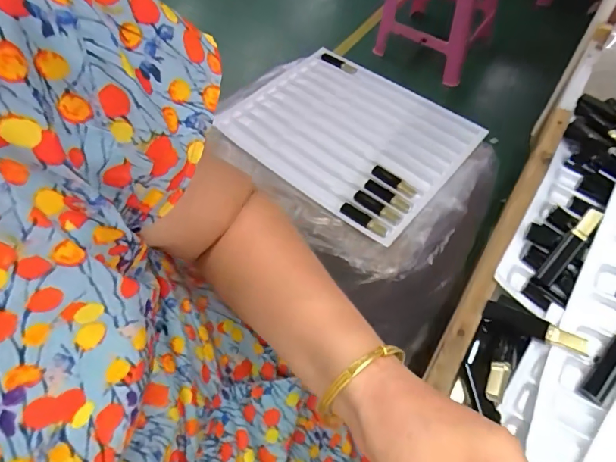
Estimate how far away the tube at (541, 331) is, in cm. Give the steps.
Edges: (484, 308), (587, 350)
Physical size ~ 9.5 cm
Size in pixels = sqrt((587 - 484)**2 + (350 - 308)**2) = 111 px
Focal length ~ 430 px
Depth = focal length * physical size / size in pixels = 430 * 9.5 / 111 = 36.8 cm
